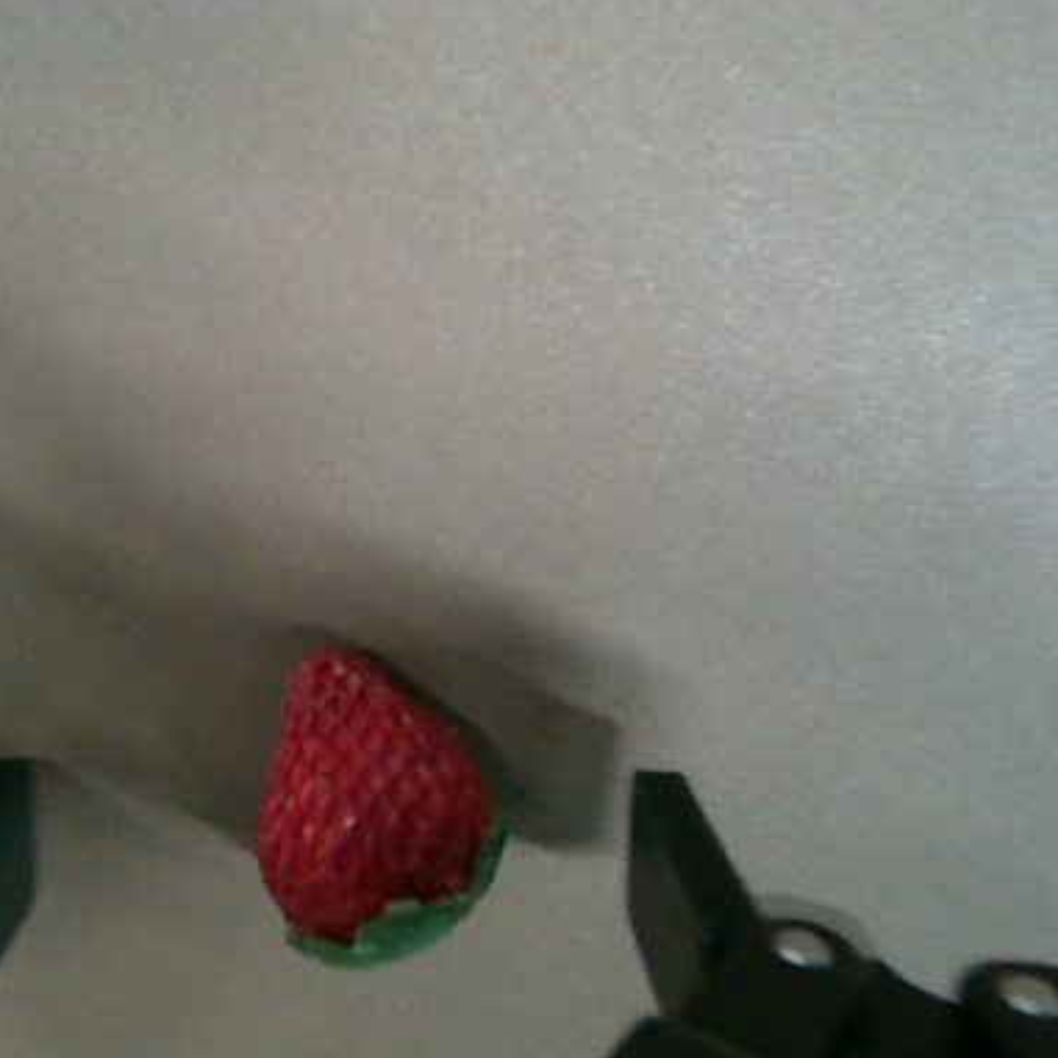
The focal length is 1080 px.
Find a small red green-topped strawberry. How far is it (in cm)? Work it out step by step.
Pixel: (381, 834)
Opposite edges: (302, 661), (423, 944)
Span in the image = √((423 - 302)² + (944 - 661)²) = 308 px
True span ≈ 3.7 cm
Distance from the camera = focal length × true span / span in the image = 1080 × 3.7 / 308 = 13.0 cm
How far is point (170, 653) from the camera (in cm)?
14.2
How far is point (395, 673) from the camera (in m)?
0.14
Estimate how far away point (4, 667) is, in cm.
14.1
